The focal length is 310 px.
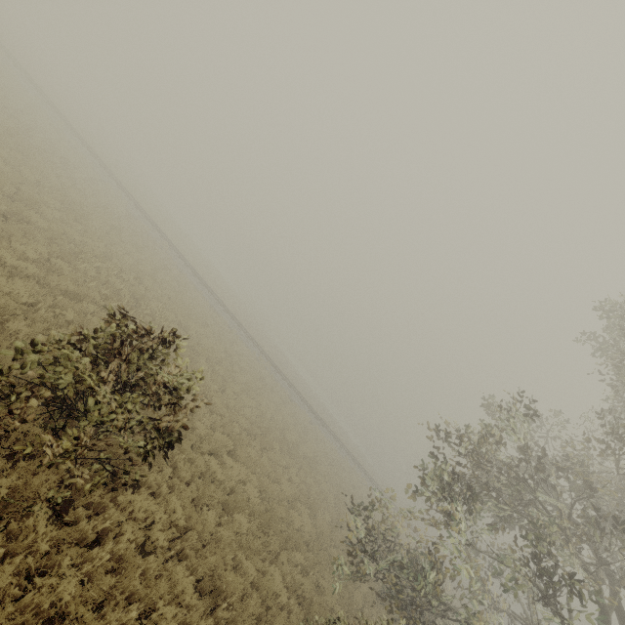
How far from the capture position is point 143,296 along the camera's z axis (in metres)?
14.5

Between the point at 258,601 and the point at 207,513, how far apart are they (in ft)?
7.43

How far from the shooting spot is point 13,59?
26922mm

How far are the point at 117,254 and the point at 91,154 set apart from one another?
61.5ft

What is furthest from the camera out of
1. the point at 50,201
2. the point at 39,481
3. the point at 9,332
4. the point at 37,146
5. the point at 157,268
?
the point at 157,268

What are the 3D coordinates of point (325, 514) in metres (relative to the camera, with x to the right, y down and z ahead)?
(0.65, 9.94, 15.41)

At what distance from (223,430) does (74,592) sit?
26.8ft

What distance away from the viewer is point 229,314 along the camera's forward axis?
98.0 feet

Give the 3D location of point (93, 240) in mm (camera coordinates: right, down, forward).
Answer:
(-9734, -3187, 13875)

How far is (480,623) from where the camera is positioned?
27.0ft

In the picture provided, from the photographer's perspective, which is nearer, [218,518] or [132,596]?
[132,596]

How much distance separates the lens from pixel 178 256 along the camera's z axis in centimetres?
2864

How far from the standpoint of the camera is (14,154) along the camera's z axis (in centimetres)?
1311

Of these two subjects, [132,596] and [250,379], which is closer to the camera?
[132,596]

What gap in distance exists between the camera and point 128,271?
15453 mm

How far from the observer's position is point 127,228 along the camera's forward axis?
21.4 meters

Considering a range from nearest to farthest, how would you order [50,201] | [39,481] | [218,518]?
[39,481] < [218,518] < [50,201]

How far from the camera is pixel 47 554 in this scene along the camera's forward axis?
477 cm

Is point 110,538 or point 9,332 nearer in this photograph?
point 110,538
